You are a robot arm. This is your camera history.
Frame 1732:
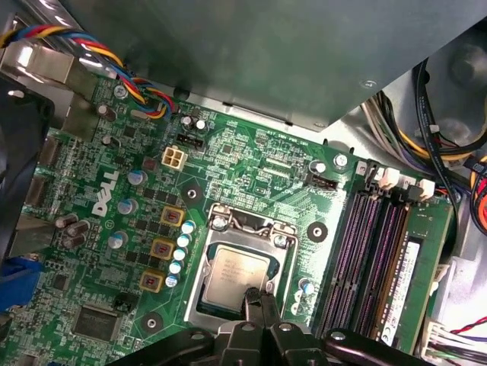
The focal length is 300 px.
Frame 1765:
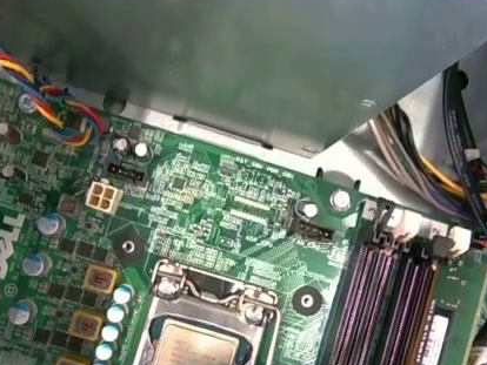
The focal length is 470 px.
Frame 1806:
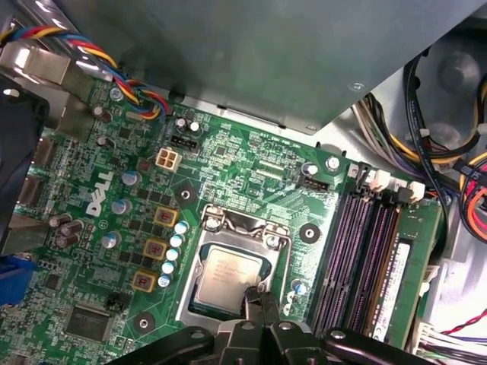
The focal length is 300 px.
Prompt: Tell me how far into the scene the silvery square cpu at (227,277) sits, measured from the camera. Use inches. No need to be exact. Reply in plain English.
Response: The silvery square cpu at (227,277) lies at roughly 7 in from the camera.

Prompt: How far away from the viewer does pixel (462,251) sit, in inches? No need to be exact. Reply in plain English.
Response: Along the camera's viewing axis, pixel (462,251) is 7 in out.

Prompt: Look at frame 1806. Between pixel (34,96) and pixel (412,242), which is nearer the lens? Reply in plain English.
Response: Pixel (412,242) and pixel (34,96) differ in depth, and the closer of them is pixel (34,96).

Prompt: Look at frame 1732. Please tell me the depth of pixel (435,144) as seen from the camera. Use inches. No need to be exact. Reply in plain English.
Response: The distance from the camera to pixel (435,144) is 7 in.

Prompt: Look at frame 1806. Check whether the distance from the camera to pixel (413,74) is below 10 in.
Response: Yes.

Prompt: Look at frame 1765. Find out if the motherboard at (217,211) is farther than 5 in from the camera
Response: Yes.

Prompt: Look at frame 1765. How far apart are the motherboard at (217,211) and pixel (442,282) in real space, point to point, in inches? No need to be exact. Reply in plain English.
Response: Straight-line distance, the motherboard at (217,211) to pixel (442,282): 4 in.

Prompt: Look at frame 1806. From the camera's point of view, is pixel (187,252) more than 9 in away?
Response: No.

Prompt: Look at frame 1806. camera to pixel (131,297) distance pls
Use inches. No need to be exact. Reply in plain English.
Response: The photo places pixel (131,297) at a depth of 7 in.

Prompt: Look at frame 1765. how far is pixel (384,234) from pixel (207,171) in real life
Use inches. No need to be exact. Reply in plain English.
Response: The segment joining pixel (207,171) and pixel (384,234) has a length of 3 in.

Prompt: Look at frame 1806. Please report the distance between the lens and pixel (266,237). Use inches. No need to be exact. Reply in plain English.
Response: The range from the camera to pixel (266,237) is 7 in.

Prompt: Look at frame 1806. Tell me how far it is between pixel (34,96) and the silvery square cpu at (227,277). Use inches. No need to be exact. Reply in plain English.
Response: Between pixel (34,96) and the silvery square cpu at (227,277), the distance is 5 in.

